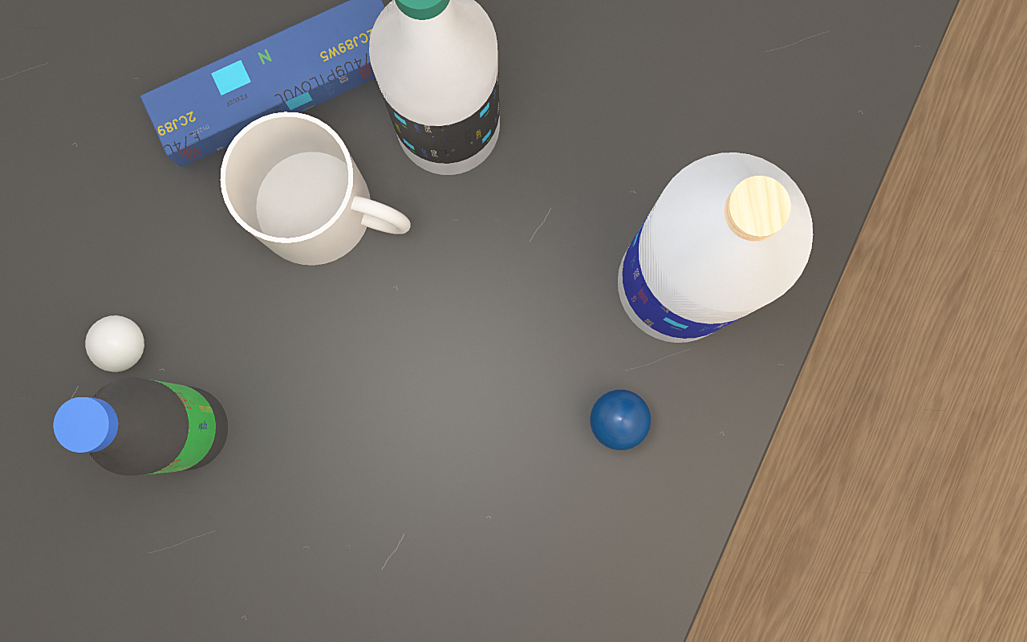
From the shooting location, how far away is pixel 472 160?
36.54 inches

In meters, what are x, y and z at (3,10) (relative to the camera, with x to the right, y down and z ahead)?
(-0.376, -0.229, 0.965)

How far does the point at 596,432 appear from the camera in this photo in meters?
0.908

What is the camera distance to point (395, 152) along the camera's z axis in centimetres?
95.6

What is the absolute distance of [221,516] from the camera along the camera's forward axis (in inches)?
36.68

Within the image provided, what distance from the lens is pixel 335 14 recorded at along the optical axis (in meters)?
0.923

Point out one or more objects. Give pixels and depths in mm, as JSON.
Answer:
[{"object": "bottle", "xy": [144, 427], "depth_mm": 766}, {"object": "ball", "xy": [620, 420], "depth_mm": 896}]

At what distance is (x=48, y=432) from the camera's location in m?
0.937

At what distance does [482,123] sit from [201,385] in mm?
284

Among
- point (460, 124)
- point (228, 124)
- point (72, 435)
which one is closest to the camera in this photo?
point (72, 435)

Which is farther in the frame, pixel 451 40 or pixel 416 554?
pixel 416 554

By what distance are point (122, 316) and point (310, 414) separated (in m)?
0.149

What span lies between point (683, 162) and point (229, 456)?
391 millimetres

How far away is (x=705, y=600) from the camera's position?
1820 millimetres

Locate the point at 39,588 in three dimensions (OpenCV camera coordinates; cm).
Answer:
(-33.6, 19.0, 92.7)

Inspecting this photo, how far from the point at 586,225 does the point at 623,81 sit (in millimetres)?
111

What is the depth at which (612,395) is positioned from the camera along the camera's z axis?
2.977 feet

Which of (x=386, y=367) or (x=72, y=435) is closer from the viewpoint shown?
(x=72, y=435)
